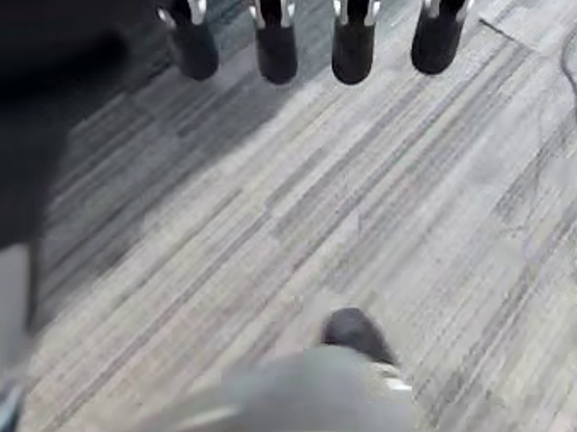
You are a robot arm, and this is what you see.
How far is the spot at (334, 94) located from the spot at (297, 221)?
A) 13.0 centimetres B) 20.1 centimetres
B
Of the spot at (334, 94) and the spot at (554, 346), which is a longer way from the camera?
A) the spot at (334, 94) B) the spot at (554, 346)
A
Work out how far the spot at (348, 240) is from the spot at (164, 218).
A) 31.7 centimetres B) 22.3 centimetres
B
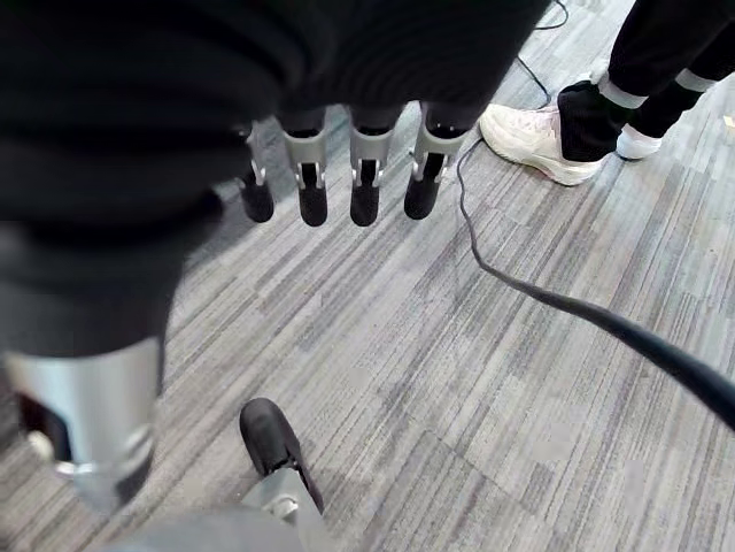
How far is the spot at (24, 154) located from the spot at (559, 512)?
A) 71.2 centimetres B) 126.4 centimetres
A
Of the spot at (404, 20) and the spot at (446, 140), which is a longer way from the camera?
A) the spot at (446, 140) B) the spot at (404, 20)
A
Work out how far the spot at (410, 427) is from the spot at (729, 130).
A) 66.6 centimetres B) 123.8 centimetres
B
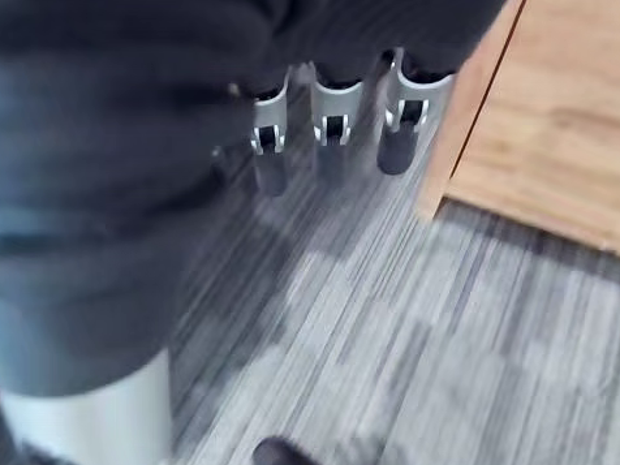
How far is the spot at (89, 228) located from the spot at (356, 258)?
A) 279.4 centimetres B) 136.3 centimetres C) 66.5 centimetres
C
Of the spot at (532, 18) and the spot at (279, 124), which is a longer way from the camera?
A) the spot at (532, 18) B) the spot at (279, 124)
A
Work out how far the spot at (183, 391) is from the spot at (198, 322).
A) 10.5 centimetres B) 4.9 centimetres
A
